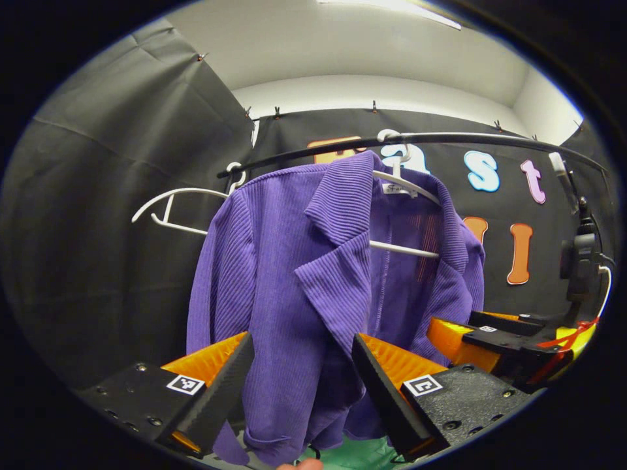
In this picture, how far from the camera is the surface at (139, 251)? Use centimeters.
The surface at (139, 251) sits about 39.3 centimeters away.
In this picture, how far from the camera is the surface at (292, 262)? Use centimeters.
The surface at (292, 262) sits about 18.9 centimeters away.
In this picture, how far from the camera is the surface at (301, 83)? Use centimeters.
The surface at (301, 83) sits about 158.1 centimeters away.
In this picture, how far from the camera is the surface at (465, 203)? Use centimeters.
The surface at (465, 203) sits about 70.5 centimeters away.
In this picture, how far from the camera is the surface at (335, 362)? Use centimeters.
The surface at (335, 362) sits about 17.1 centimeters away.
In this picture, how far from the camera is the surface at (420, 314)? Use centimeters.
The surface at (420, 314) sits about 23.7 centimeters away.
